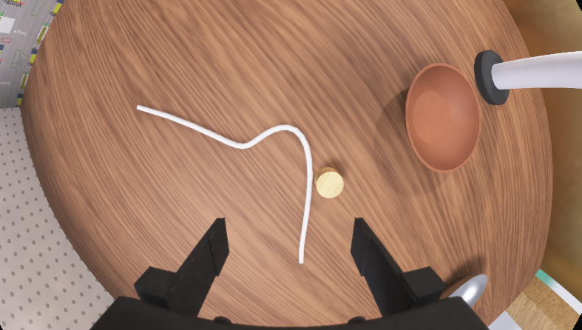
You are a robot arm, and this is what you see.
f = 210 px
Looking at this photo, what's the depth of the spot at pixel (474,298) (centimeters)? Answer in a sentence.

Relative to the camera, the spot at pixel (474,298) sits at a depth of 26 cm.

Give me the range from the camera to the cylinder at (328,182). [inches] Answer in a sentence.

The estimated depth of the cylinder at (328,182) from the camera is 9 in.

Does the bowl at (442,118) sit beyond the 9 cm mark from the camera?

yes

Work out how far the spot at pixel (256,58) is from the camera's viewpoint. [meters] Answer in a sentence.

The distance from the camera to the spot at pixel (256,58) is 0.21 m.

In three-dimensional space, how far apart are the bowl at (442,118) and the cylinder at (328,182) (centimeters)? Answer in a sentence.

In the real scene, the bowl at (442,118) and the cylinder at (328,182) are separated by 18 cm, point to point.

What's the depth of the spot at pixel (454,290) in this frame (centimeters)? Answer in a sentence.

Measured from the camera, the spot at pixel (454,290) is 24 cm away.

